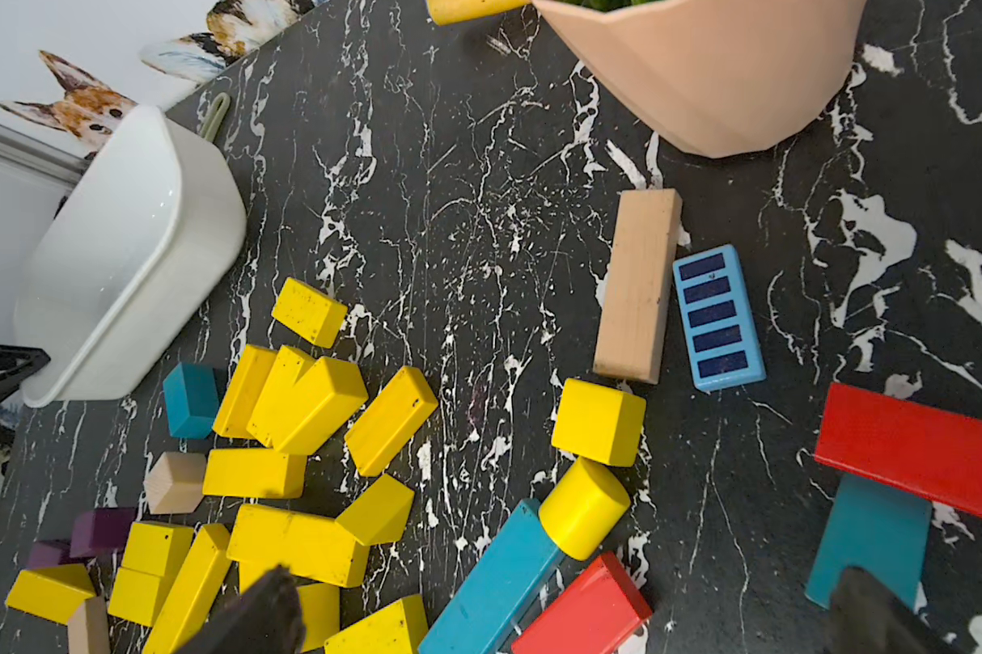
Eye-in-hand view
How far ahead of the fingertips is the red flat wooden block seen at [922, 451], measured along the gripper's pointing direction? That'd be 8.6 cm.
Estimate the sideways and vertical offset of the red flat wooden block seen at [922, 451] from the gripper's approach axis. Move 12.4 cm to the right and 4.6 cm down.
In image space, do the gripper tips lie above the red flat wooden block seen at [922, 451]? No.
